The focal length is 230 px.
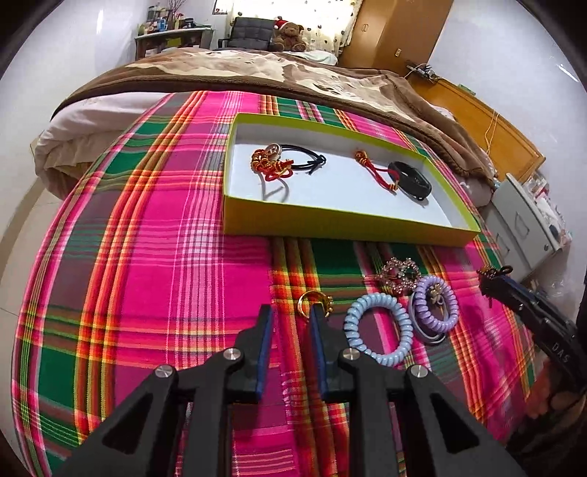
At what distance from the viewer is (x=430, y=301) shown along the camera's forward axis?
15.8cm

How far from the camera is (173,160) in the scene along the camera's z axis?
18.7cm

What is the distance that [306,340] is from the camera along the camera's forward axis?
124 mm

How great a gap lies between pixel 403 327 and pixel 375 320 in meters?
0.02

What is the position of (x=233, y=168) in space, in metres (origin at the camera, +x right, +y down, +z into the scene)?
(-0.052, -0.078, 0.195)

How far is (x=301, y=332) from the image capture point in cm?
12.6

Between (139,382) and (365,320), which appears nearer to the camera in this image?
(139,382)

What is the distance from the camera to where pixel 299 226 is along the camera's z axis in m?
0.15

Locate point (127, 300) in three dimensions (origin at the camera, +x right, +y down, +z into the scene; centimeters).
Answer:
(-9.8, 2.9, 10.8)

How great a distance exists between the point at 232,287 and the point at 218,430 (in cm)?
9.6

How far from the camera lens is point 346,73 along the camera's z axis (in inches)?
51.53

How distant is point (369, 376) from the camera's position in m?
0.06

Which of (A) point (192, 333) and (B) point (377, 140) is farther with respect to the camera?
(B) point (377, 140)

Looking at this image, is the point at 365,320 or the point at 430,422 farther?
the point at 365,320

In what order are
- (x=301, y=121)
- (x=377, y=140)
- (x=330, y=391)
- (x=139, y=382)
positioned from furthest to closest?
(x=377, y=140) > (x=301, y=121) > (x=139, y=382) > (x=330, y=391)

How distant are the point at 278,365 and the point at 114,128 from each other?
1.961ft

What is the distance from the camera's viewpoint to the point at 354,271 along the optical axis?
6.39 inches

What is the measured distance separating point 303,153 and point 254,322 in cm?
19.2

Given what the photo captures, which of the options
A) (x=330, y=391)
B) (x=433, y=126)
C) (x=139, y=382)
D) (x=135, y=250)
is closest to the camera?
(x=330, y=391)

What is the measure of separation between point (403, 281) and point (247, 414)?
14.2cm

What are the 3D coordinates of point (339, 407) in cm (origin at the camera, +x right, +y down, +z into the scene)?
(2.8, 8.7, 10.3)

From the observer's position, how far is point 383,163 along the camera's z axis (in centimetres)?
27.7

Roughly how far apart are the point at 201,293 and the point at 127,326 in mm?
51
